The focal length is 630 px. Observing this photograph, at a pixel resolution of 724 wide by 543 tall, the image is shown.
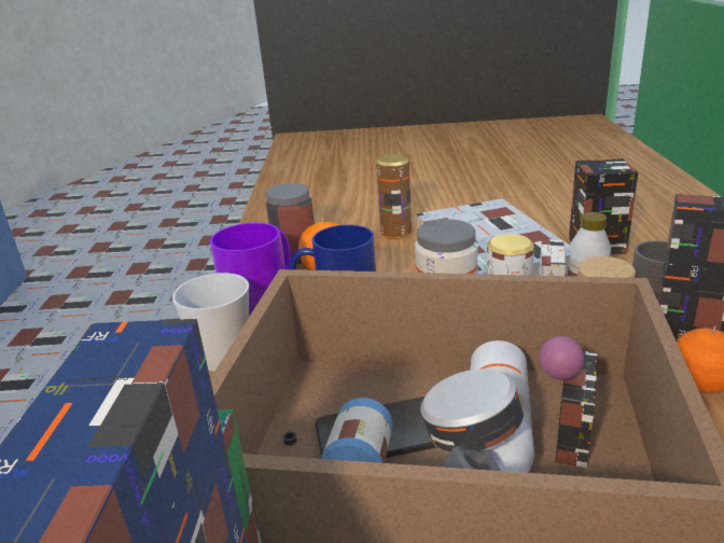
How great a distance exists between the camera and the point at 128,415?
27.8 cm

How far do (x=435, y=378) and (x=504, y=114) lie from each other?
1.17 metres

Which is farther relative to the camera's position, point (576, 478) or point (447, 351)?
point (447, 351)

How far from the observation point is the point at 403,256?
3.282ft

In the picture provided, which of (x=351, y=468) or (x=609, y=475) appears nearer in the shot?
(x=351, y=468)

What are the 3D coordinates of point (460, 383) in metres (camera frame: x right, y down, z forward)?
(0.089, 0.100, 0.561)

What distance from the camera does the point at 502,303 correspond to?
2.222 ft

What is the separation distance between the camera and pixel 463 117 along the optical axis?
1.70 m

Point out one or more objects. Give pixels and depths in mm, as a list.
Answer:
- jar [290, 211]: 956 mm
- box [711, 262]: 665 mm
- ball [561, 358]: 551 mm

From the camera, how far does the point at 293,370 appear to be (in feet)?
2.44

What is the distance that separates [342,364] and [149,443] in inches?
18.85

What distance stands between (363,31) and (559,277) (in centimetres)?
113.9

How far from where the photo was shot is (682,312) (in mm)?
702

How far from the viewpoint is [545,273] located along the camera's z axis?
785 millimetres

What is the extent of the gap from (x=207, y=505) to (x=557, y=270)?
0.56m

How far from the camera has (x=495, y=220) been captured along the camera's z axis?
3.371 feet

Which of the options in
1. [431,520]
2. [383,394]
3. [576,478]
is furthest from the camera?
[383,394]

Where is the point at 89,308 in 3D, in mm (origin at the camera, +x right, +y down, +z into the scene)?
(-958, 131, 2276)
